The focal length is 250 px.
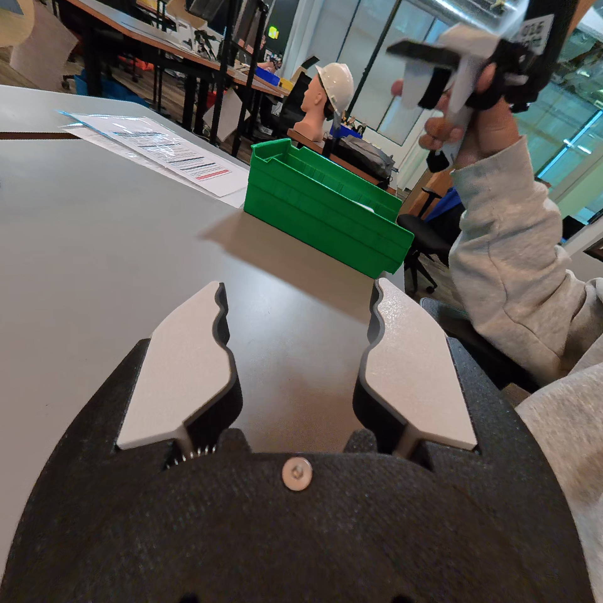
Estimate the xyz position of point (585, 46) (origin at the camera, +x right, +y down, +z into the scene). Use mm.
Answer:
(3707, -3330, 3298)

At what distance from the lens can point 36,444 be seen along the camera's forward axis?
5.50 inches

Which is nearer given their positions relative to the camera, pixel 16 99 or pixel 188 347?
pixel 188 347

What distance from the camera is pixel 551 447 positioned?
8.54 inches

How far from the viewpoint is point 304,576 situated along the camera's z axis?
38 mm

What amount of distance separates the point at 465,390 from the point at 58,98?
2.425 feet

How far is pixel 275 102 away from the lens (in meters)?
3.286

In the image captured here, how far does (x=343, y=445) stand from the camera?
0.211 m

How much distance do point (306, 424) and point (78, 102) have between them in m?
0.705

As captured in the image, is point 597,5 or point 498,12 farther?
point 498,12

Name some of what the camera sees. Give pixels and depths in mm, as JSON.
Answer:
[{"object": "grey table", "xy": [98, 244], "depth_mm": 257}, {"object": "green bin", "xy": [323, 209], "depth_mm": 398}]

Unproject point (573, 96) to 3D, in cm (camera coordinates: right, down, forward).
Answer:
(455.4, -342.4, 423.4)

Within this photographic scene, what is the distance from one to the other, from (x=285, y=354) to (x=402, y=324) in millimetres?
175

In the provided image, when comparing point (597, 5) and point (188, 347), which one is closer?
point (188, 347)

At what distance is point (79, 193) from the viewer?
0.986 feet

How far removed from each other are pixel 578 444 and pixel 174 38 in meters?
3.468

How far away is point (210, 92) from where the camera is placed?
3.170m

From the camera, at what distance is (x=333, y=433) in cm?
21.5
